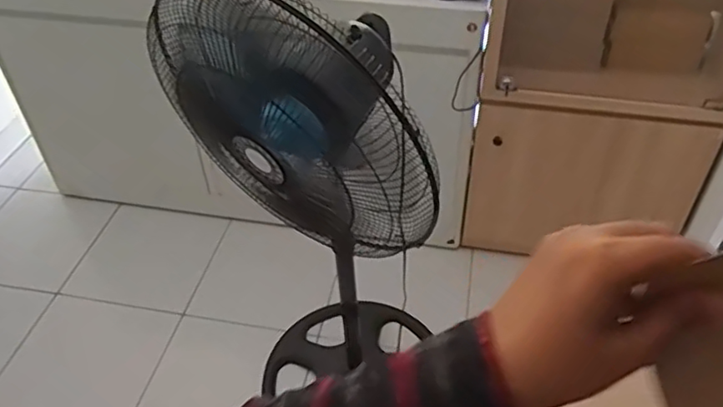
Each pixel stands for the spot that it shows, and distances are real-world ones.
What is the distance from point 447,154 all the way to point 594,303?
1.349m

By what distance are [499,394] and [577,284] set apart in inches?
2.39

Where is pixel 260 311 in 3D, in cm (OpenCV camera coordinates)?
(-32.2, 34.5, 199.1)

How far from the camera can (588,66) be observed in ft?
4.860

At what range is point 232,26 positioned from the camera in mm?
893

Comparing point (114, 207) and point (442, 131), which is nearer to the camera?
point (442, 131)

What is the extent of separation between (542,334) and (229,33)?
2.464ft

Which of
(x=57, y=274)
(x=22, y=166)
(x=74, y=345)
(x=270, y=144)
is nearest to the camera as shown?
(x=270, y=144)

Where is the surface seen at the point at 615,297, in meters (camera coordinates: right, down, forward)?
(0.113, 0.042, 0.271)

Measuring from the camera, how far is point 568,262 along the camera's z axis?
0.894 feet

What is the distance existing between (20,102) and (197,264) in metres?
0.960

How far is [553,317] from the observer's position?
27.2 cm

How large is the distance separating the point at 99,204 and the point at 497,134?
1.352 metres

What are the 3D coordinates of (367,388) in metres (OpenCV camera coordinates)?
(0.003, 0.090, 0.304)

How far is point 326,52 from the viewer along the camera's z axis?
91.0cm

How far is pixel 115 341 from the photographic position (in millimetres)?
1705

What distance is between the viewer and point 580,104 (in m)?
1.520

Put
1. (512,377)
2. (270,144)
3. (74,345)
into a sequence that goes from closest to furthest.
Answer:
(512,377), (270,144), (74,345)

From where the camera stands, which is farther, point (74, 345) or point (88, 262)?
point (88, 262)

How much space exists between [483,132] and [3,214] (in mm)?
1597

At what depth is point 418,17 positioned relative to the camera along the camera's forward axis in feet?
4.588

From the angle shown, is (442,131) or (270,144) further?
(442,131)

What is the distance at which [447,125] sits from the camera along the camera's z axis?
1549mm
